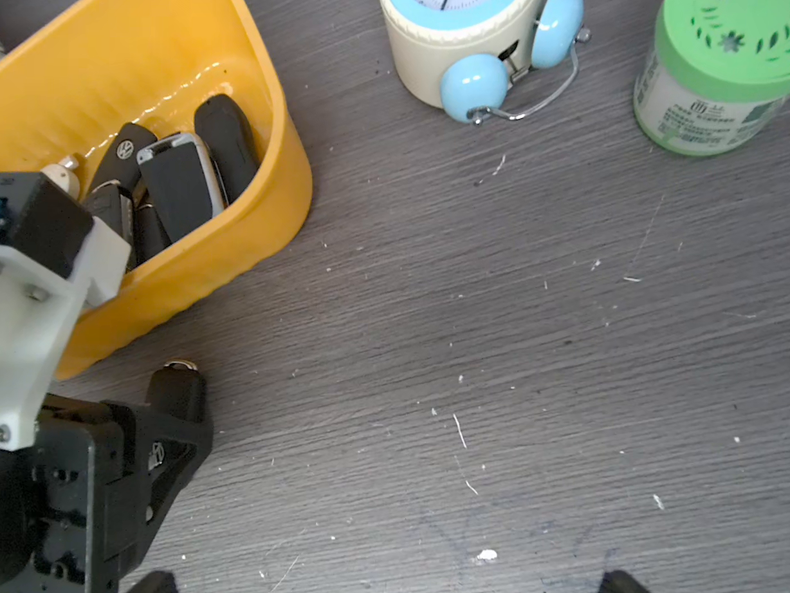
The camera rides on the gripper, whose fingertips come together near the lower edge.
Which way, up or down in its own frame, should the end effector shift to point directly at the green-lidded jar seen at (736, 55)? up
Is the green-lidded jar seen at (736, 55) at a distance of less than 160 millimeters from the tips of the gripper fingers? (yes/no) no
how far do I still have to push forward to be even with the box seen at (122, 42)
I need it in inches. about 9.1 inches
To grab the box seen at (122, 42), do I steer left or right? left
